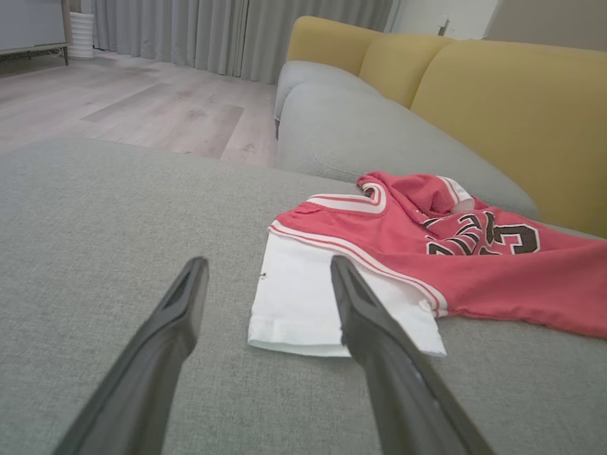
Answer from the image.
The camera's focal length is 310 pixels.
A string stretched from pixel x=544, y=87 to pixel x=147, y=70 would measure 2.95 meters.
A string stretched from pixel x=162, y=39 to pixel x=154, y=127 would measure 2.35 meters.
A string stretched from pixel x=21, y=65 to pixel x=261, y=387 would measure 3.04 meters.
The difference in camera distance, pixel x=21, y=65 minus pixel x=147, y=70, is -0.69 meters.
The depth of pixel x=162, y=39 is 3.18 meters.
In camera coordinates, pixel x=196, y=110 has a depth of 1.95 meters.
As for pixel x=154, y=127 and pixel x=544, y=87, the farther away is pixel x=154, y=127.
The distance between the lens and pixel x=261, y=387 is 0.17 meters.
